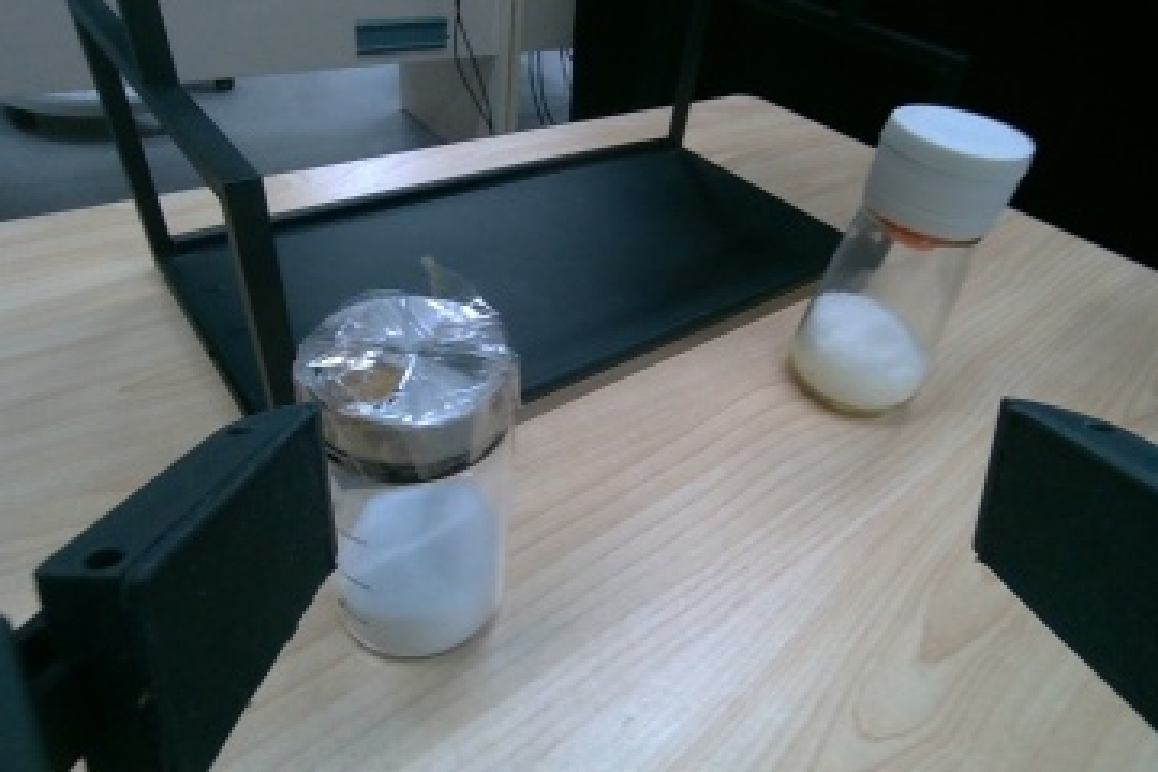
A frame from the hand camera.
The bottle at (950, 162) has a width of 2.0 in.
The camera's distance to the silver lid at (406, 361) comes out to 6.8 in.
Physically, the bottle at (950, 162) is about 5.4 in in length.
